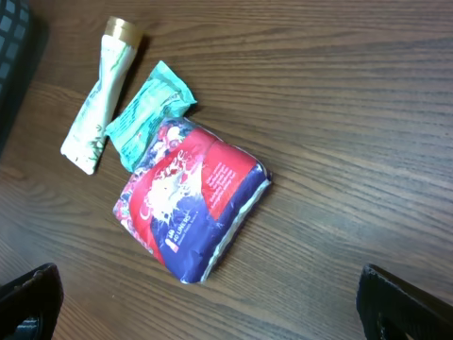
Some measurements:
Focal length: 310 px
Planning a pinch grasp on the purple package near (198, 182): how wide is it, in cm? Approximately 12.2 cm.
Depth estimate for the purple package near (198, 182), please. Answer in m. Depth: 0.284 m.
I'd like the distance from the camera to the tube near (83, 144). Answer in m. I'd say 0.427 m.
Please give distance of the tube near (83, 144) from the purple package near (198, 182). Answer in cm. Estimated: 22.3 cm.
